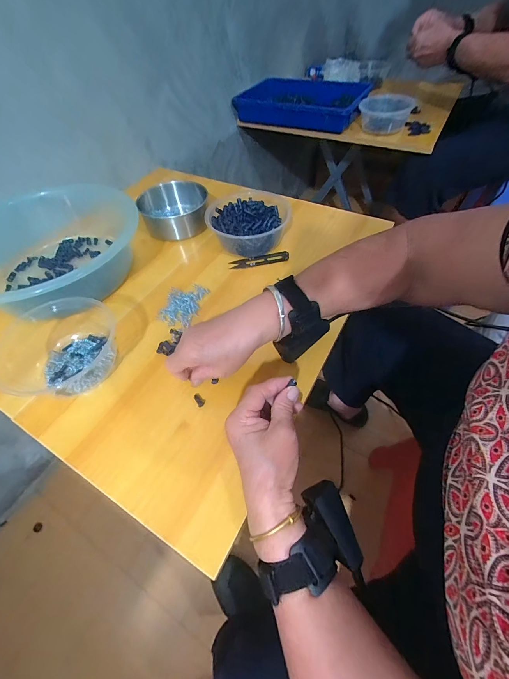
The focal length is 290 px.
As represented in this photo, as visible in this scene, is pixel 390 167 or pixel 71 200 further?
pixel 390 167

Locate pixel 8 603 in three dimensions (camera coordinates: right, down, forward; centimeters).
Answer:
(-50.8, 54.5, 60.8)

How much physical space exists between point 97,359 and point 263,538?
0.940ft

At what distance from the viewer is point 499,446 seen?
209 mm

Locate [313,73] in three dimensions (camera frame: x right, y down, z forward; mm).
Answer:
(168, -763, 813)

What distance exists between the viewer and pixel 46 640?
0.58 metres

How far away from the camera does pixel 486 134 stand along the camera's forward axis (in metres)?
0.61

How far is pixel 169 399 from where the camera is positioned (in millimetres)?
345

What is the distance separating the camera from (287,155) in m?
1.03

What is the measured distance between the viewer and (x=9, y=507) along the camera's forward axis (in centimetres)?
71.0

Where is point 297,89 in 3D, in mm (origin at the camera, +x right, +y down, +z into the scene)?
(111, -652, 741)

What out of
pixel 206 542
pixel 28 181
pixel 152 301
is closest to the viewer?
pixel 206 542

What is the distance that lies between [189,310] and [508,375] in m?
0.36

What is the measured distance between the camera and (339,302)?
1.009 ft

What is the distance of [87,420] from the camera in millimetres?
333

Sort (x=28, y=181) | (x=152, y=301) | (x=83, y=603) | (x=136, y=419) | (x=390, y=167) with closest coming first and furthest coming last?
(x=136, y=419), (x=152, y=301), (x=28, y=181), (x=83, y=603), (x=390, y=167)

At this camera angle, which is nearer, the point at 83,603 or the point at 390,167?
the point at 83,603

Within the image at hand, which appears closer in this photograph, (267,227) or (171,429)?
(171,429)

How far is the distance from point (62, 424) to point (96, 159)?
516mm

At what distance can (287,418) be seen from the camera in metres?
0.26

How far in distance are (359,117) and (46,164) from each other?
67.3cm

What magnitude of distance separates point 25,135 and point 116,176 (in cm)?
15.6

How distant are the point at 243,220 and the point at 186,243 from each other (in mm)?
114
